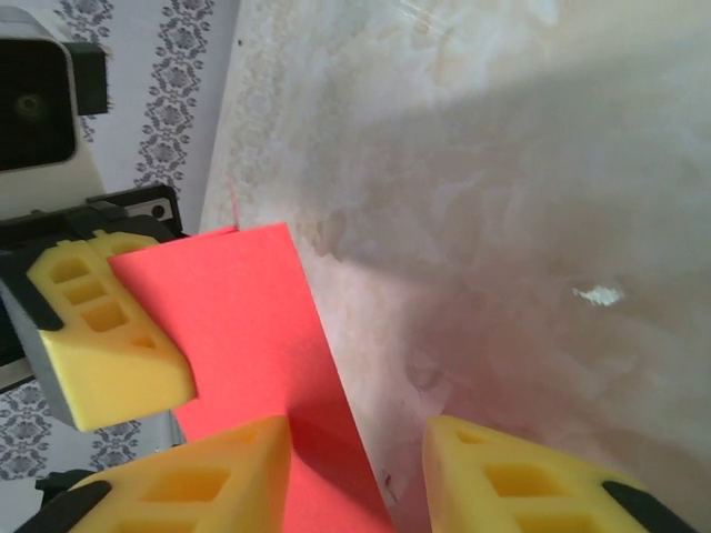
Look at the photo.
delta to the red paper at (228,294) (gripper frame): left 28 mm; up 28 mm; forward 13 mm
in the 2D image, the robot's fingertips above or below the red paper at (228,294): below
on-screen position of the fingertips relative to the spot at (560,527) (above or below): above
